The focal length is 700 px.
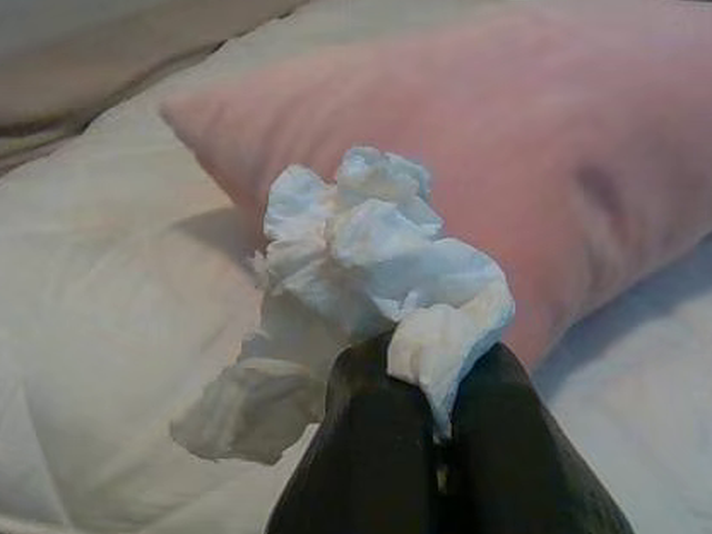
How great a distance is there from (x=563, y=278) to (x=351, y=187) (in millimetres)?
218

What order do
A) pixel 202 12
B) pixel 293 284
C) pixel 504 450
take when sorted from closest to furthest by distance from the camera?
pixel 504 450 < pixel 293 284 < pixel 202 12

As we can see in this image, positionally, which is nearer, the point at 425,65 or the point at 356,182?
the point at 356,182

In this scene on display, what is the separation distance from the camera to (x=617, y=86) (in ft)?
1.10

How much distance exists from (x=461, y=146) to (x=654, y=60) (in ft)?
0.40

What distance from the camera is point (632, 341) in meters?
0.38

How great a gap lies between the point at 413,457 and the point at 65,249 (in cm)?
43.9

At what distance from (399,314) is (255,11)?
96.6cm

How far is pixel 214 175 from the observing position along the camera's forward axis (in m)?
0.41

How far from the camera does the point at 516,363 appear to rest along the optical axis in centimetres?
7.8

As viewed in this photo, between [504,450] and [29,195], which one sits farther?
[29,195]

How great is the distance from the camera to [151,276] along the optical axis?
0.43 meters

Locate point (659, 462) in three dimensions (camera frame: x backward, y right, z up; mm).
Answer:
(-318, 142, -92)

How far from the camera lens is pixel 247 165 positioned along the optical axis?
0.38 metres

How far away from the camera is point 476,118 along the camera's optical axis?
12.62 inches

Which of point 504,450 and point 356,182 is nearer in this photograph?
point 504,450

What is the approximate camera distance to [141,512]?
1.112ft

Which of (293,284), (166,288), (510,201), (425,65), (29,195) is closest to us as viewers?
(293,284)

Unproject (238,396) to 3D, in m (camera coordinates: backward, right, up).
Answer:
(-0.112, -0.019, -0.021)

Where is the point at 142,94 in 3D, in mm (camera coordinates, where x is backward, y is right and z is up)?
(-736, -221, 178)

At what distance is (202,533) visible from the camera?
1.088 feet

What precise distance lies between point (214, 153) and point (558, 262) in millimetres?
201

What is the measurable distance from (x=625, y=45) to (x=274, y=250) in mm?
314
